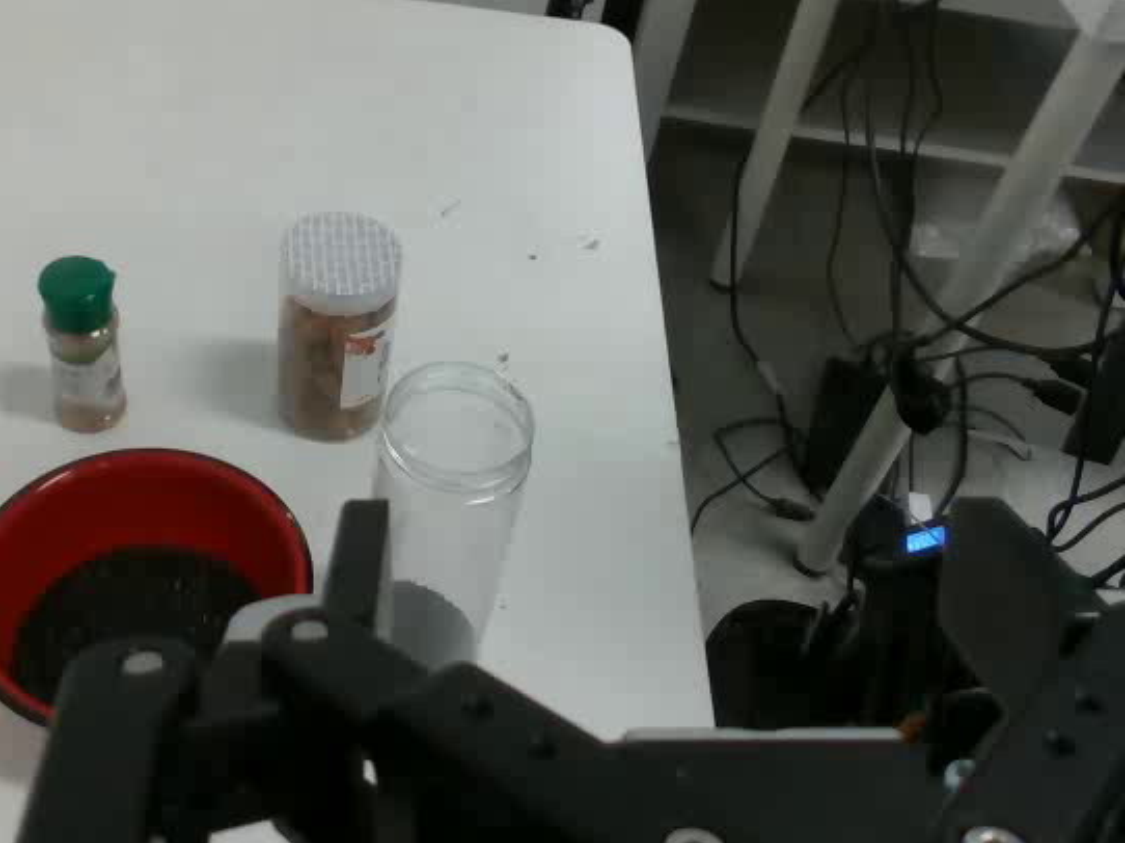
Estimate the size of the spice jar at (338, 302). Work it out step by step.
True size ≈ 12.9 cm
Edge pixels: (335, 439), (341, 215)
Size in pixels = √((341 - 335)² + (439 - 215)²) = 224 px
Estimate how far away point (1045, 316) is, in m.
1.77
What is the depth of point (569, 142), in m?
0.94
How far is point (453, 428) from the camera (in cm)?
50.7
